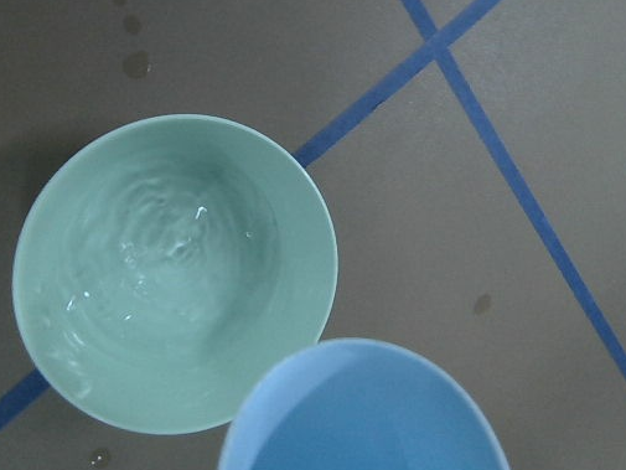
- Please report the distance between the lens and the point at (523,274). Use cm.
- 33.3 centimetres
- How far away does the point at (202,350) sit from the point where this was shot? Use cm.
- 25.1 centimetres
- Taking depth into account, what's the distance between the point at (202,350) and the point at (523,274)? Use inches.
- 7.5 inches
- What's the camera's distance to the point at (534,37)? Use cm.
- 31.3 centimetres
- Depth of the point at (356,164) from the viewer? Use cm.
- 28.2 centimetres
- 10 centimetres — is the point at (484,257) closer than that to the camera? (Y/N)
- N
